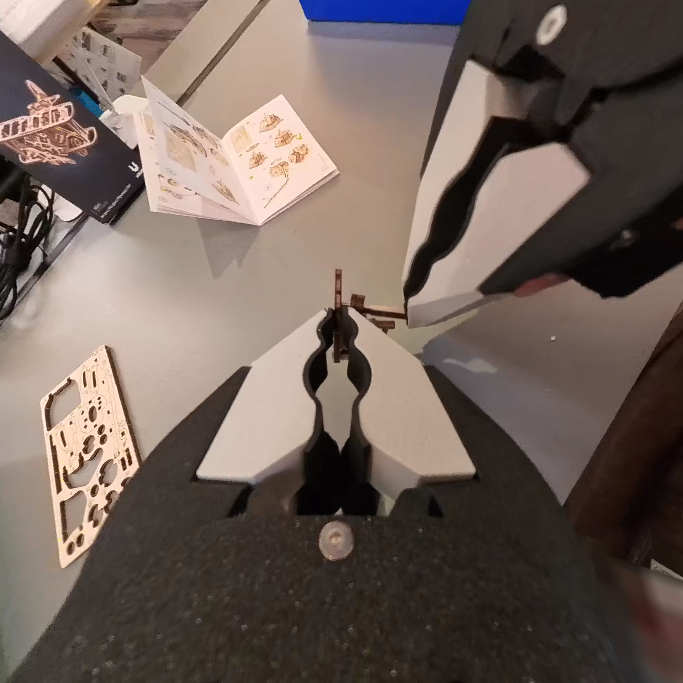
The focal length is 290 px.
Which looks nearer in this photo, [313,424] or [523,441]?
[313,424]

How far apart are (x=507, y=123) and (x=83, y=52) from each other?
2.532 metres

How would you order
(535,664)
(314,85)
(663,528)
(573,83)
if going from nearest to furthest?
(535,664)
(573,83)
(663,528)
(314,85)

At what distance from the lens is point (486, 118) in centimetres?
8.8

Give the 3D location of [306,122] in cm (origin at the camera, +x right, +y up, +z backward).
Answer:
(-3.8, 23.6, -30.8)

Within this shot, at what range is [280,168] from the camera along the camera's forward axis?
0.957ft

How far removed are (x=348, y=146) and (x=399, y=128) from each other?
0.049 meters

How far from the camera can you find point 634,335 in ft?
0.509

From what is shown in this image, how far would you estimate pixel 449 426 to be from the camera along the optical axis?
0.248ft

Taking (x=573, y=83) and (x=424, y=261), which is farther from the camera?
(x=424, y=261)

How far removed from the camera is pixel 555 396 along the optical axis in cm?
15.8

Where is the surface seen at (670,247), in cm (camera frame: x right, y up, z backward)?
(8.0, 2.3, -7.0)

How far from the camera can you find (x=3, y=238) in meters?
0.416

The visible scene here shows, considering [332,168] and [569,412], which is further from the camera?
[332,168]

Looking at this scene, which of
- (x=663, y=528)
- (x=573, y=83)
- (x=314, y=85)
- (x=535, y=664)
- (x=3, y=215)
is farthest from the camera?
(x=3, y=215)

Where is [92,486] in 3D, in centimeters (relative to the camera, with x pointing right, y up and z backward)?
(-20.6, -12.0, -23.7)

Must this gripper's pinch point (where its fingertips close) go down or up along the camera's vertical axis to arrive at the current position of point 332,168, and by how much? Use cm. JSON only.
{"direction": "up", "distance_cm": 14.6}

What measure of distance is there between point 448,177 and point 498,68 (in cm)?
3.0

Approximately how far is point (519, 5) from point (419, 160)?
0.183 metres

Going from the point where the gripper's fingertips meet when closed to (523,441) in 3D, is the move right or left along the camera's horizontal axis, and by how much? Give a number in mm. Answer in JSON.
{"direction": "right", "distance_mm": 99}

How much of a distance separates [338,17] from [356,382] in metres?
0.467

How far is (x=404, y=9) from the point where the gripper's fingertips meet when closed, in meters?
0.361

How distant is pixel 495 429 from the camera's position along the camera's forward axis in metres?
0.075

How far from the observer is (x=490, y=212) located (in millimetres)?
90

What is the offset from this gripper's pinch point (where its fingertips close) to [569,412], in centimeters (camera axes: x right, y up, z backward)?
(12.2, -5.2, -0.1)

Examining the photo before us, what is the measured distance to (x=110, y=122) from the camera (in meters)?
0.457

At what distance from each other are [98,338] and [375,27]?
45.9 centimetres
